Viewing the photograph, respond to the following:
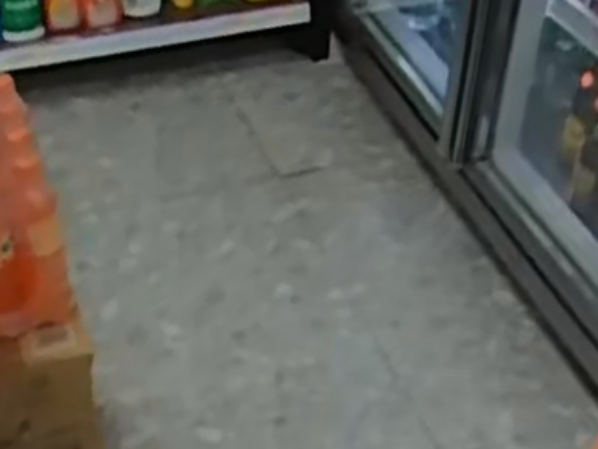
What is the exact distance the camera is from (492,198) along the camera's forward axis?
7.192ft

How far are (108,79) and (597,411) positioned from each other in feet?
4.56

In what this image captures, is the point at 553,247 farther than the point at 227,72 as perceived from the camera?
No

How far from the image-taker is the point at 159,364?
78.53 inches

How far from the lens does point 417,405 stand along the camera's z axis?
1949 millimetres

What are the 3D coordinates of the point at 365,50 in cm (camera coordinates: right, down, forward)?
(16.1, -42.3, 272.9)

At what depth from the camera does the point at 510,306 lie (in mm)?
2153

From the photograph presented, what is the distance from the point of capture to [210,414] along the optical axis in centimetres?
196.7

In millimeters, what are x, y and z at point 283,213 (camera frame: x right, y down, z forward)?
(-34, -21, 2310)

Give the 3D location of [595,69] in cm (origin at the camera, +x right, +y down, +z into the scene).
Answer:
(55.9, -29.2, 215.0)

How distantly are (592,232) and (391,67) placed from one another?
0.85 metres

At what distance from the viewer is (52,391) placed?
1.40 meters

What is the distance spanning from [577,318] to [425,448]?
439 millimetres

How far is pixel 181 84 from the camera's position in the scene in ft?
8.92

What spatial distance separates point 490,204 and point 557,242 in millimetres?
166

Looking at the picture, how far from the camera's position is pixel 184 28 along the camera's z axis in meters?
2.70

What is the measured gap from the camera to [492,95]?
227.1 cm

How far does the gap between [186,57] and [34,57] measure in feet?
1.23

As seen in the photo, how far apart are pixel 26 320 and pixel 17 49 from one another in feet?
4.71
